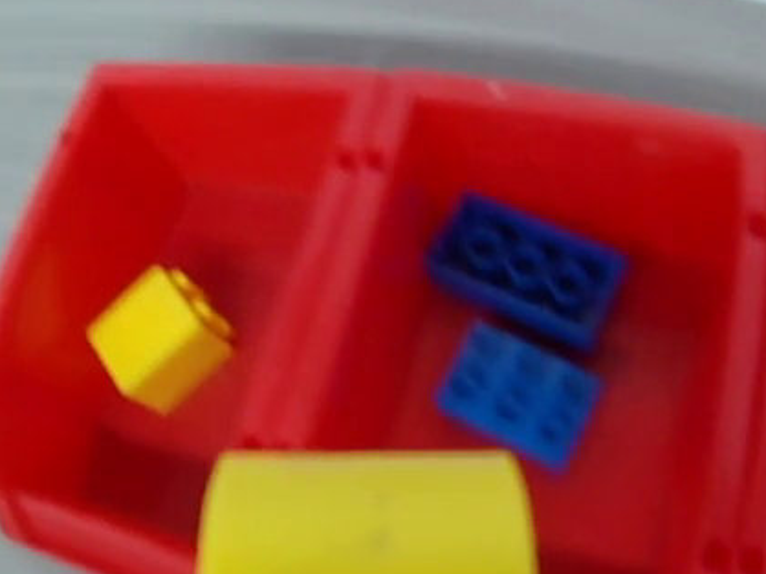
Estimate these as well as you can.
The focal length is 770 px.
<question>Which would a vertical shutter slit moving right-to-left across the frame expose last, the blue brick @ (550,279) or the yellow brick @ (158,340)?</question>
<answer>The yellow brick.</answer>
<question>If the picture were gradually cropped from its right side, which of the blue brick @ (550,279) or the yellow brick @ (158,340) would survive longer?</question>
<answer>The yellow brick.</answer>
